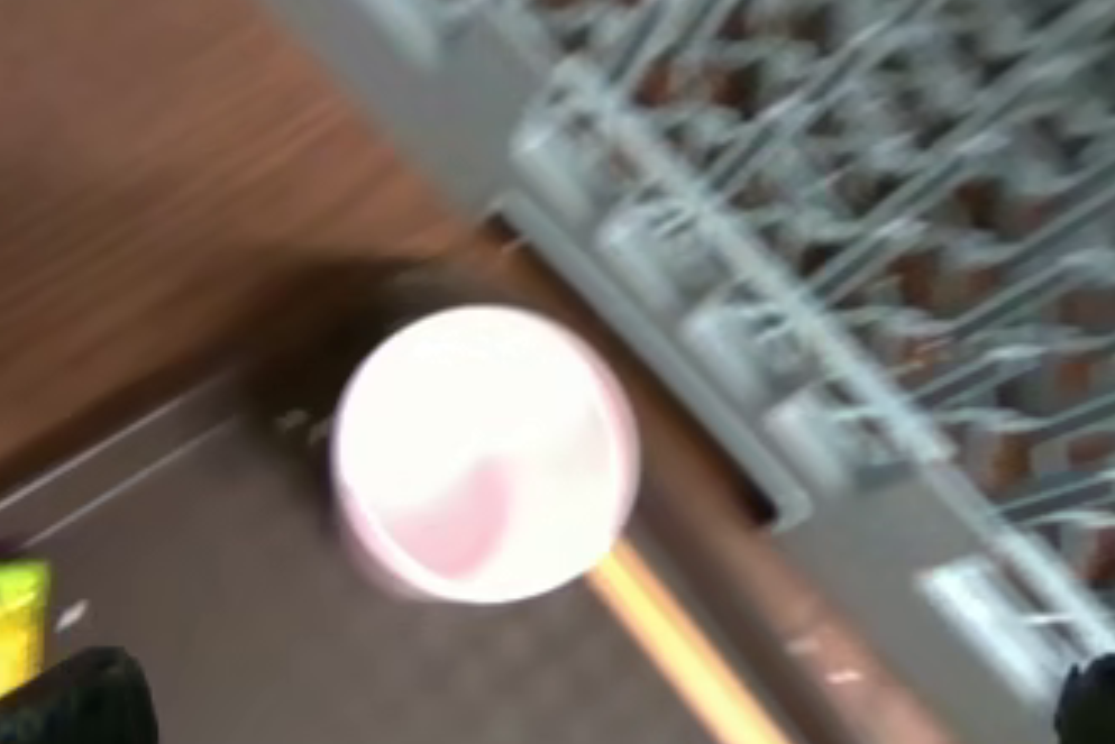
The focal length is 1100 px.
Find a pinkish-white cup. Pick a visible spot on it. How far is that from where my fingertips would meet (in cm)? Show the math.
Where the fingertips would meet: at (606, 711), depth ~ 9.5 cm
Pinkish-white cup: at (486, 439), depth ~ 30.8 cm
Forward = object depth - fingertip depth = 30.8 - 9.5 = 21.3 cm
Right of the fingertips ~ -3.6 cm
Down from the fingertips ~ -0.1 cm
Total distance = sqrt(forward**2 + right**2 + down**2) = sqrt(21.3**2 + (-3.6)**2 + (-0.1)**2) = 21.6 cm
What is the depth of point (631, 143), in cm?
31.4
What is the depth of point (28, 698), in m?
0.08
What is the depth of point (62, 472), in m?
0.32
